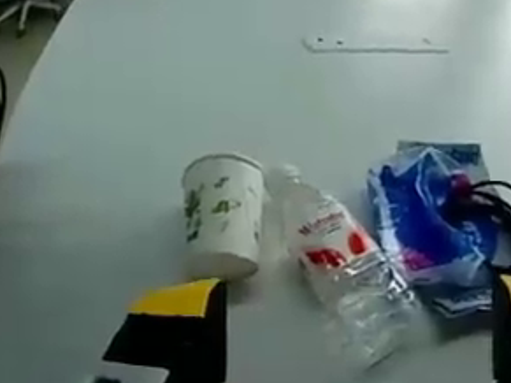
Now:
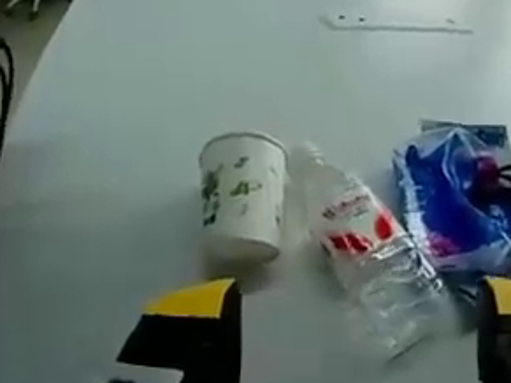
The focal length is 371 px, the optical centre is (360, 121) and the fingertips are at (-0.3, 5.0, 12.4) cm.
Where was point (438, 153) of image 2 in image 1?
[411, 172]
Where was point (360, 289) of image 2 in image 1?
[337, 301]
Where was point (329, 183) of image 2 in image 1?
[305, 201]
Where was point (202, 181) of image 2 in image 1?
[185, 200]
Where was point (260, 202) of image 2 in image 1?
[240, 219]
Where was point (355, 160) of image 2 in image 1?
[332, 181]
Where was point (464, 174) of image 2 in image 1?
[437, 192]
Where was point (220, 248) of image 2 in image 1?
[202, 263]
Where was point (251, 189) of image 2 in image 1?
[231, 207]
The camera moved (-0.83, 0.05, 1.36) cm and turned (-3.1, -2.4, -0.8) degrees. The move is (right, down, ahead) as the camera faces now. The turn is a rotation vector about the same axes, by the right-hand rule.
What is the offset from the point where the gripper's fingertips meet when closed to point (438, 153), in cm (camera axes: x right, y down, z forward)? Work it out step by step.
Match in image 1: (411, 172)
Lens distortion: small
Corrected for the turn = (411, 172) rotated by (3.1, 2.4, 0.8) degrees = (426, 153)
Parallax in x = 426 - 438 = -12 px
Pixels from centre = 426 - 360 = 66 px
Depth = (focal length · move right - pixels from centre · move ahead) / parallax = (371 · (-0.83) - 66 · 1.36) / (-12) = (-307.93 - 89.76) / (-12) = -397.69 / (-12) = 33.1 cm
Right of the camera = (x - centre x) · depth / focal length = (438 - 360) · 33.1 / 371 = 7.0 cm
Down from the camera = (y - centre y) · depth / focal length = (153 - 121) · 33.1 / 371 = 2.9 cm
From the fingertips = (right, down, depth) - fingertips = (7.0, 2.9, 33.1) - (-0.3, 5.0, 12.4) = (7.3, -2.1, 20.7) cm
Between the fingers? no
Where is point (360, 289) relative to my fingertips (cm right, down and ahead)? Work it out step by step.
Match in image 1: (337, 301)
Lens distortion: too large to triangulate
Depth by eye ≈ 23.7 cm
Right of the camera ≈ 0.0 cm
Down from the camera ≈ 11.5 cm
From the fingertips = (right, down, depth) - fingertips = (0.0, 11.5, 23.7) - (-0.3, 5.0, 12.4) = (0.3, 6.5, 11.3) cm
Between the fingers? no
